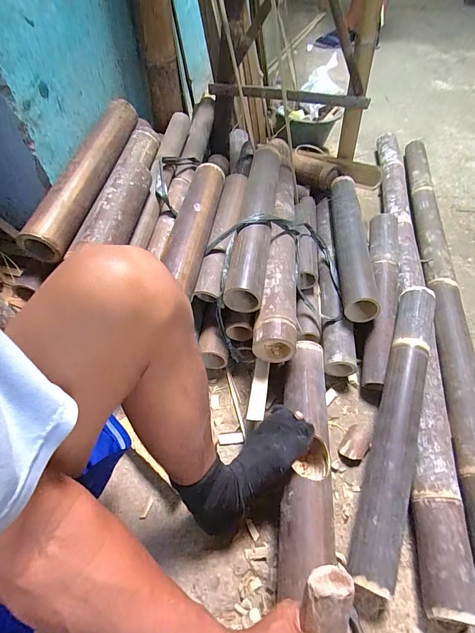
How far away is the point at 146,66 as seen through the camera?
99.6 cm

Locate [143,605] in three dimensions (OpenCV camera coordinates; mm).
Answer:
(-80, 247, 287)

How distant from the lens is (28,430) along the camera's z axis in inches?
9.50

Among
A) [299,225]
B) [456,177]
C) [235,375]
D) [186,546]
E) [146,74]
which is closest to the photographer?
[186,546]

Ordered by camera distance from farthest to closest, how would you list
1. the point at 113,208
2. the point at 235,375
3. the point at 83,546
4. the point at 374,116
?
the point at 374,116 → the point at 235,375 → the point at 113,208 → the point at 83,546

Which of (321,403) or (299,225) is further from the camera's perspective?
(299,225)

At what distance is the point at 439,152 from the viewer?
4.112 ft

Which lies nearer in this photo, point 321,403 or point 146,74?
point 321,403

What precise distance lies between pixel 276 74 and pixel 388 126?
3.244ft

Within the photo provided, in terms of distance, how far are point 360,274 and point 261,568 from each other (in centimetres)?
56.2

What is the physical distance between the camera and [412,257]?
85.4cm

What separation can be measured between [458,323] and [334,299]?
273 mm

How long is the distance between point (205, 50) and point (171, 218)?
3.175 ft

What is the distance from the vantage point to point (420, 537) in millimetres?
512

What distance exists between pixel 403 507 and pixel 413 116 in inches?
64.16

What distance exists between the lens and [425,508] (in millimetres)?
525

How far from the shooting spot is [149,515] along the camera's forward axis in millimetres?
567

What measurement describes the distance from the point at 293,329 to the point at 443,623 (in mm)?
490

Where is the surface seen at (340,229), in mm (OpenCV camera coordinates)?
(262, -221, 852)

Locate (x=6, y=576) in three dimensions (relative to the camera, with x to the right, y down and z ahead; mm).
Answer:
(-170, 192, 247)

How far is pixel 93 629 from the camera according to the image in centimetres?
26.9

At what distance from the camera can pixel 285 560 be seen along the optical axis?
1.512 ft
